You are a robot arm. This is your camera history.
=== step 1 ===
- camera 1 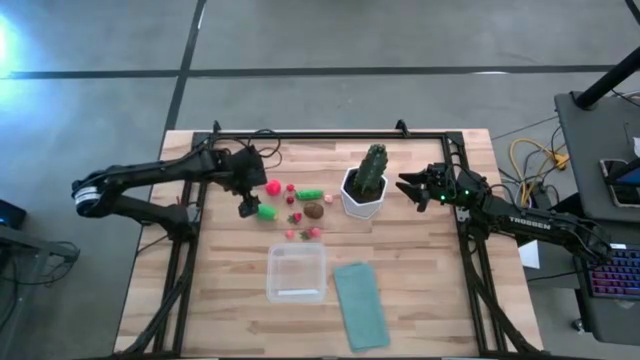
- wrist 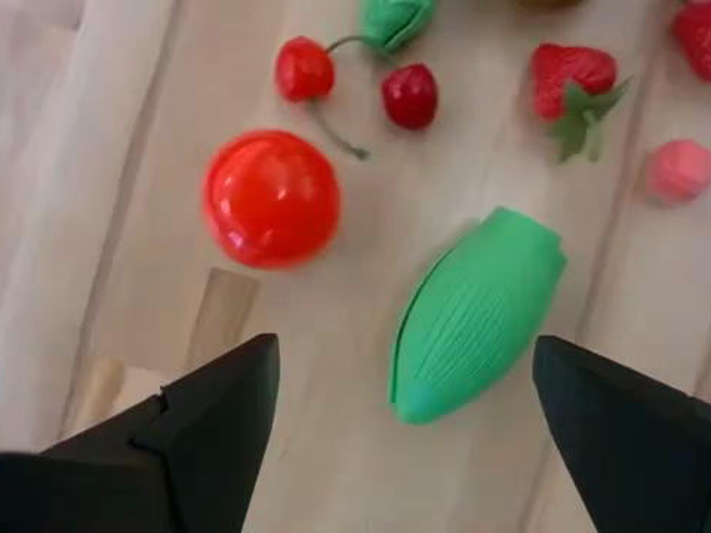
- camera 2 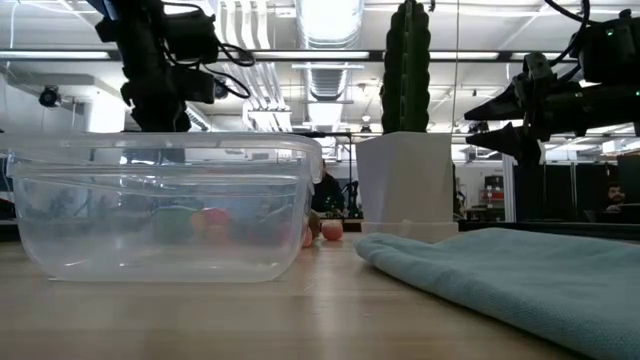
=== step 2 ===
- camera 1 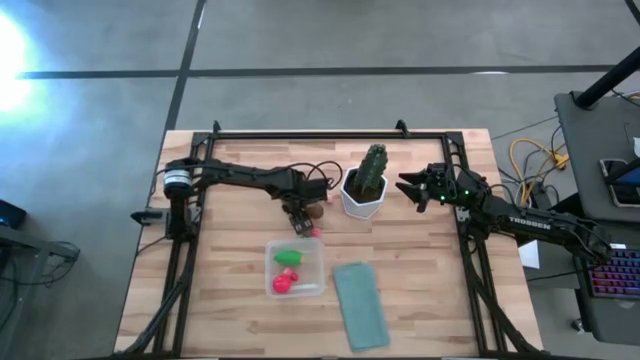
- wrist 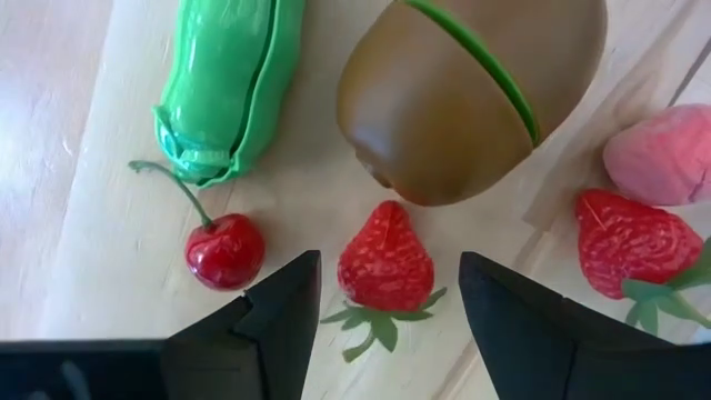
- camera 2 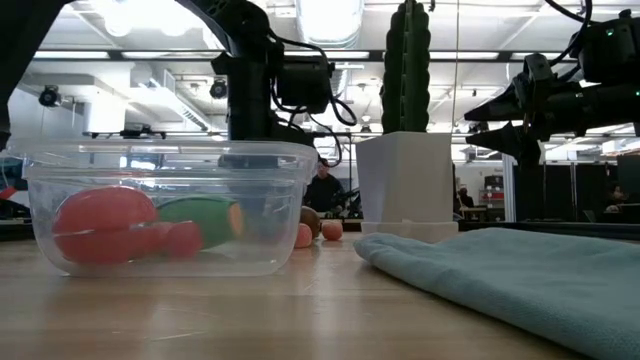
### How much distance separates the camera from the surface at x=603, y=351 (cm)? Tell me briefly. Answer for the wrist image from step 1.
20.8 centimetres.

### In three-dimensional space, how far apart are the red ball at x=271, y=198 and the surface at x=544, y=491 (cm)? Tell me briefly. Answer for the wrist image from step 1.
Roughly 17.2 centimetres in a straight line.

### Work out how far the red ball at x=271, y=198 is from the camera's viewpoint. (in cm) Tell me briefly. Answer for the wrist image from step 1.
It's roughly 17.5 centimetres from the lens.

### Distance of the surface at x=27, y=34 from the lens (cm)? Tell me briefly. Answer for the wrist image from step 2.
Roughly 11.6 centimetres.

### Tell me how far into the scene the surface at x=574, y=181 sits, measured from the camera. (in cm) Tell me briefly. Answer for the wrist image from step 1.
It's about 20.9 centimetres away.

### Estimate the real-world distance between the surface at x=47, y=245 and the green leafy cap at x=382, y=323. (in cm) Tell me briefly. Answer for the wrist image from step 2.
That's roughly 13.4 centimetres.

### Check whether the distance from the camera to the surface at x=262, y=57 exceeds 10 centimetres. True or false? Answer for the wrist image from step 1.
true

